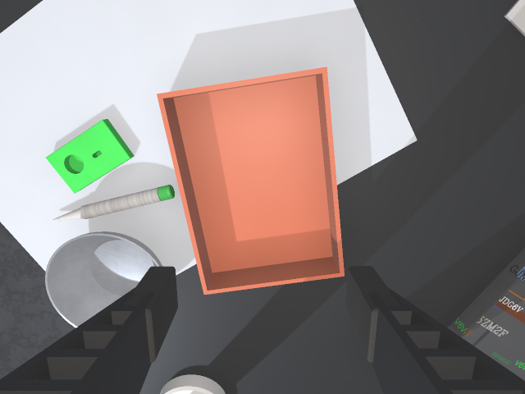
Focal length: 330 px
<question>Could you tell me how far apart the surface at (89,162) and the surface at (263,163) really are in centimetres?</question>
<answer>approx. 17.3 cm</answer>
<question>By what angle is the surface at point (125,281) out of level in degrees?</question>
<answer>approx. 0°</answer>
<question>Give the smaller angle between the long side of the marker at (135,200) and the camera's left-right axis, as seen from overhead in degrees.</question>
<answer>approx. 14°</answer>
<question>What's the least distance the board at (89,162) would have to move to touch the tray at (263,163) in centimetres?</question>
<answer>approx. 4.9 cm</answer>
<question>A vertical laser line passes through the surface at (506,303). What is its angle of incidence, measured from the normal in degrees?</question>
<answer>approx. 0°</answer>
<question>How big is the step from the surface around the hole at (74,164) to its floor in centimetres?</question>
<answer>approx. 0.9 cm</answer>
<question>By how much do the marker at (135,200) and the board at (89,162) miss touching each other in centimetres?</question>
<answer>approx. 1.5 cm</answer>
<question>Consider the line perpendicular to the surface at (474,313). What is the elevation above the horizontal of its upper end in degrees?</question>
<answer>approx. 0°</answer>
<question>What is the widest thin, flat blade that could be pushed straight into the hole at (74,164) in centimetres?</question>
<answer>approx. 1.9 cm</answer>
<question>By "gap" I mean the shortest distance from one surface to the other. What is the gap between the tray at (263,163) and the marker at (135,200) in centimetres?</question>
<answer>approx. 1.6 cm</answer>
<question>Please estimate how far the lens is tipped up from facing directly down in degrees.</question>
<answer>approx. 17°</answer>
